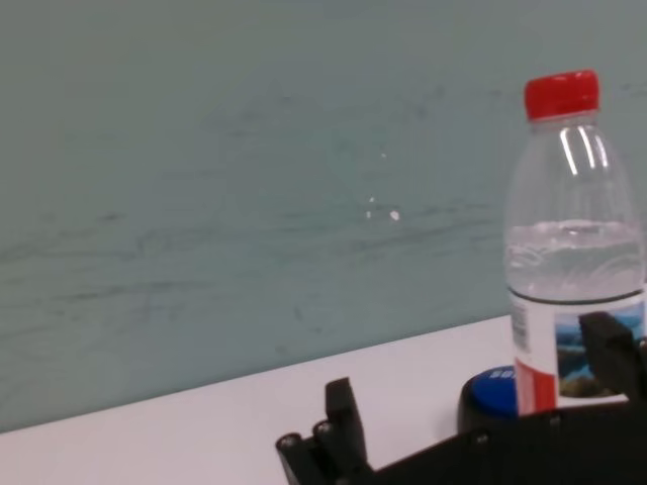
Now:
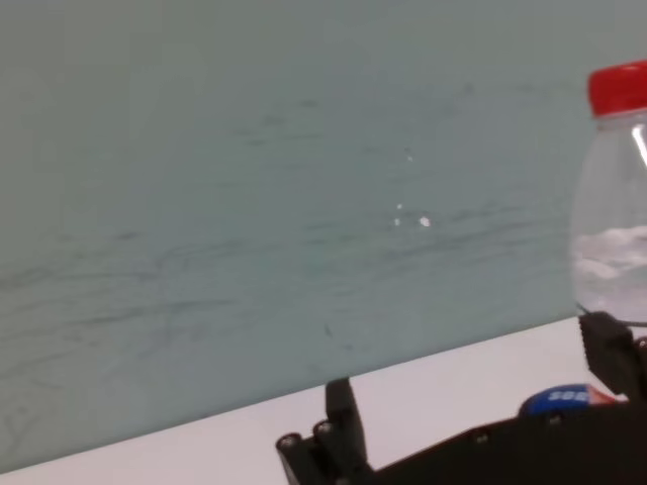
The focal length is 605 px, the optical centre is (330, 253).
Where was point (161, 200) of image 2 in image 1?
[143, 184]
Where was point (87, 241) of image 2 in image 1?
[71, 221]
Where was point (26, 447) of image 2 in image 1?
[7, 413]
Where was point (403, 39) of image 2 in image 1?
[379, 43]
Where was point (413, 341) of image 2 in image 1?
[379, 327]
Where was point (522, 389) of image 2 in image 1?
[475, 373]
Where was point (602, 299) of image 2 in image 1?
[531, 284]
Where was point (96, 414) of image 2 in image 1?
[75, 385]
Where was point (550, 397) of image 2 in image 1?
[491, 376]
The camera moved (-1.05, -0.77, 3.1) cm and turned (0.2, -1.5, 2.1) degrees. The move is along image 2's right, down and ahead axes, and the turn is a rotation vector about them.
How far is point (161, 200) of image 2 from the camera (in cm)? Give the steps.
Match in image 1: (143, 184)
Lens distortion: small
With the camera's turn undone = (143, 184) rotated by (-0.2, 1.5, -2.1) degrees = (158, 193)
Parallax in y = 193 - 200 = -7 px, too small to triangulate
Estimated depth ≈ 46.7 cm
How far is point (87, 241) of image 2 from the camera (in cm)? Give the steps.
Match in image 1: (71, 221)
Lens distortion: small
With the camera's turn undone = (71, 221) rotated by (-0.2, 1.5, -2.1) degrees = (89, 233)
Parallax in y = 233 - 241 = -8 px, too small to triangulate
Estimated depth ≈ 45.7 cm
